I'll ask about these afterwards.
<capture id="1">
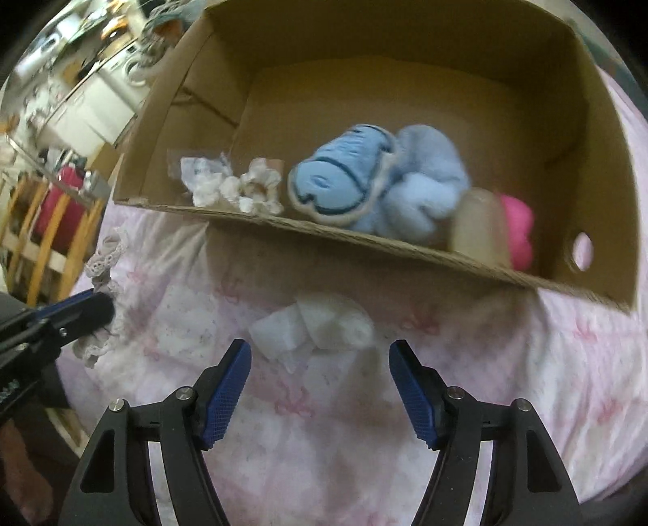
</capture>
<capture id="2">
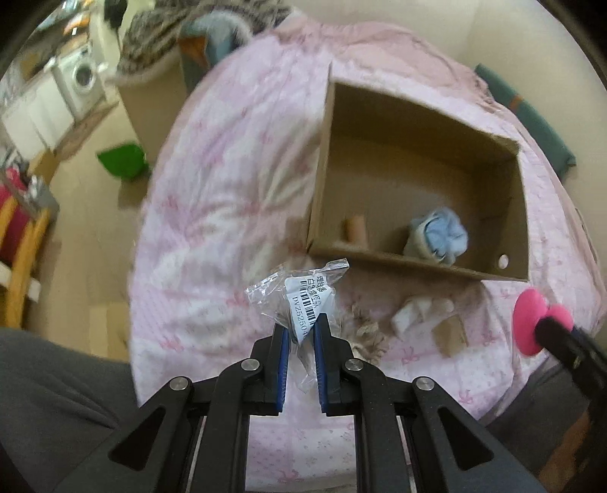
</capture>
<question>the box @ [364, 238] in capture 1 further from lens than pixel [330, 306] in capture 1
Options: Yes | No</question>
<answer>No</answer>
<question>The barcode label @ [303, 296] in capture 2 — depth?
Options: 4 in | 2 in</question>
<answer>4 in</answer>
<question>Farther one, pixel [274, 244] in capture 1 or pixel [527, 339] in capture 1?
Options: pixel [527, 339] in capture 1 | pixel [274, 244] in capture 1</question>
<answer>pixel [274, 244] in capture 1</answer>
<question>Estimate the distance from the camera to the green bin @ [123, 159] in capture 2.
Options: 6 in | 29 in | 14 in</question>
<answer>29 in</answer>
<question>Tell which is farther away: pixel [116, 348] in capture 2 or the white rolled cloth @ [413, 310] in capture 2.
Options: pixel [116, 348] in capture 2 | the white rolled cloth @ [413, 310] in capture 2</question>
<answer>pixel [116, 348] in capture 2</answer>
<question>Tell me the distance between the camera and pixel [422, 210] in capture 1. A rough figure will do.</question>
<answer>4 in.</answer>
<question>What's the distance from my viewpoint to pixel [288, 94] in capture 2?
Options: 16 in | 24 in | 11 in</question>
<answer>16 in</answer>
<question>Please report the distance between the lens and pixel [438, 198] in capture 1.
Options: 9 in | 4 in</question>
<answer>4 in</answer>
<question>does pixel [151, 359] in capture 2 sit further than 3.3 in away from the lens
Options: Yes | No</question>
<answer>Yes</answer>
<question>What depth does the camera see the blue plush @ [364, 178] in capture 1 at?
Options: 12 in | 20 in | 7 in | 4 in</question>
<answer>4 in</answer>
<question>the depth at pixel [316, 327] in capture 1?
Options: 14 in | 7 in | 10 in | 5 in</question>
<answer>5 in</answer>
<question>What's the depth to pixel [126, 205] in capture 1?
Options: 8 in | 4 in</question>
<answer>4 in</answer>
